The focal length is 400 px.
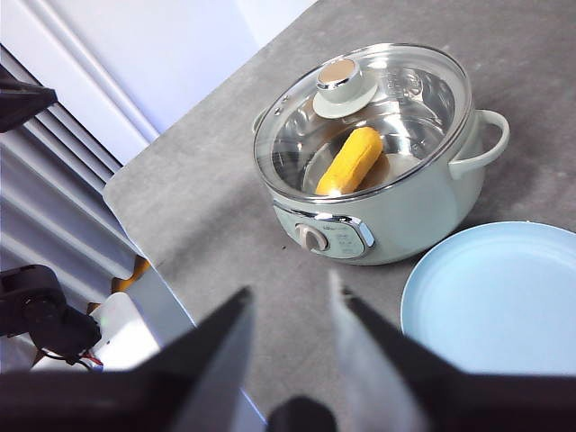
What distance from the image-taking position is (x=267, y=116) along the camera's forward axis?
500mm

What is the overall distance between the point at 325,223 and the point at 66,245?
138.6 centimetres

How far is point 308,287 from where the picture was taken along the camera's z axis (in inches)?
19.27

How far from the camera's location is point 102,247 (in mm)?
1608

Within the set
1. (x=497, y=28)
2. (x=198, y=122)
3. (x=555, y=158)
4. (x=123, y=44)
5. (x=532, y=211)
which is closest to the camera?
(x=532, y=211)

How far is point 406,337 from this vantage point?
0.339ft

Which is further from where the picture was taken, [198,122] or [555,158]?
[198,122]

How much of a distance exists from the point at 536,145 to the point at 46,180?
1.481 metres

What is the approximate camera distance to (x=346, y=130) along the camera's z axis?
0.529 metres

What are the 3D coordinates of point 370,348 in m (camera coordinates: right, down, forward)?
(0.016, 0.029, 0.089)

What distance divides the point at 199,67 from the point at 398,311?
120.1cm

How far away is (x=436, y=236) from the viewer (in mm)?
419

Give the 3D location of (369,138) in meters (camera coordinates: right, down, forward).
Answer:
(0.088, -0.091, 0.483)

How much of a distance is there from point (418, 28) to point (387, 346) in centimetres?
76.3

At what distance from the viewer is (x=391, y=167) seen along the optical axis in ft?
1.715

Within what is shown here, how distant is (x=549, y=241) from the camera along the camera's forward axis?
0.393 m

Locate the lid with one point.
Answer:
[360, 108]

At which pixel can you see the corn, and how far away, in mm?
(350, 161), 472 mm

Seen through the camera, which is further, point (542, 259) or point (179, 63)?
point (179, 63)

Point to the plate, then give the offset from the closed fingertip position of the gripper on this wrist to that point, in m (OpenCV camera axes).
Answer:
(495,301), offset (0.191, 0.058, 0.255)
